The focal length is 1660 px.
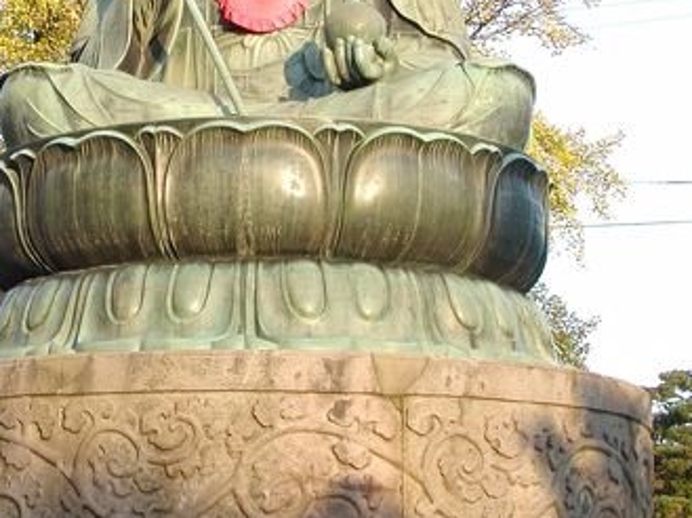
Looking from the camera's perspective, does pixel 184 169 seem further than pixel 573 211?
No

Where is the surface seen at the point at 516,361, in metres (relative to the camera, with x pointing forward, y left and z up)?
(5.17, -0.52, -0.31)

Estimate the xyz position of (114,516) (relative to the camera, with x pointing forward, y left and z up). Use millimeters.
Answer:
(4682, 651, -724)

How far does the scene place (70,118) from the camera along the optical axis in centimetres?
551

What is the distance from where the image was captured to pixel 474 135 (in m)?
5.39

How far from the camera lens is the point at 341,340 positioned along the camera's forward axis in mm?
4942

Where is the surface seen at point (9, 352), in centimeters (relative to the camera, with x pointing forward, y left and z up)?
(524, 107, -30)

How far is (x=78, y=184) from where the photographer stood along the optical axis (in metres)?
5.21

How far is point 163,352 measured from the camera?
15.6 ft

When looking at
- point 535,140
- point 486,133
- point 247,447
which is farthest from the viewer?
point 535,140

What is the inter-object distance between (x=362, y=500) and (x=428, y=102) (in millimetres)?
1409

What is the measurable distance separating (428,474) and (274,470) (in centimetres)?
45

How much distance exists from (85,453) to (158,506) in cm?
27

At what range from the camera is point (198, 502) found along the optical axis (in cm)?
465

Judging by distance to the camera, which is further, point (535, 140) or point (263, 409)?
point (535, 140)

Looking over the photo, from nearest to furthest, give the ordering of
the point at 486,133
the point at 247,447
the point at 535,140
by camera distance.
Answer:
the point at 247,447 < the point at 486,133 < the point at 535,140

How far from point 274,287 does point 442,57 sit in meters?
1.64

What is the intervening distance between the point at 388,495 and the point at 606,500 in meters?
0.84

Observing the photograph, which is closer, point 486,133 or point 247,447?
point 247,447

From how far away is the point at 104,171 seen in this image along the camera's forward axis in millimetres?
5159

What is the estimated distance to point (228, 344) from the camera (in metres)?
4.91

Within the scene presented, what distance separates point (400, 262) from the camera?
17.2ft

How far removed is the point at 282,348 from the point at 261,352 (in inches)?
4.9
